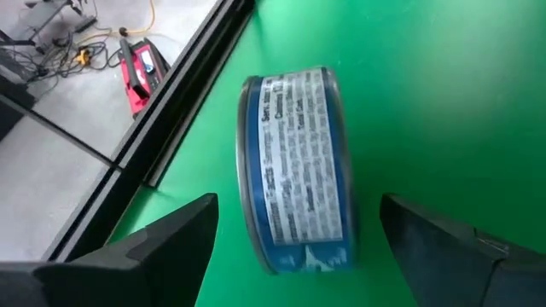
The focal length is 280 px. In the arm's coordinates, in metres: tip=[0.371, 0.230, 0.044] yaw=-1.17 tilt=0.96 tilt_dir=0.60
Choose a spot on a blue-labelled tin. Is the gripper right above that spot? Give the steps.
Blue-labelled tin: at (293, 167)
Where the gripper would land: (301, 204)
Offset right in the image ≈ 0.002 m
Offset up in the image ≈ 0.003 m
Image right, in the arm's axes = (cos(yaw), sin(yaw)) = (cos(-1.17), sin(-1.17)) = (0.390, -0.921)
Image up, in the arm's axes = (-sin(yaw), cos(yaw)) = (0.921, 0.390)
Move = offset right × image right + offset up × image up = 0.002 × (0.390, -0.921) + 0.003 × (0.921, 0.390) = (0.004, -0.001) m
Target = tip + move = (0.371, 0.230) + (0.004, -0.001) = (0.375, 0.229) m
Length of the move = √(0.004² + (-0.001)²) = 0.004 m
Lined up (within 0.02 m)? 0.004 < 0.02, so yes
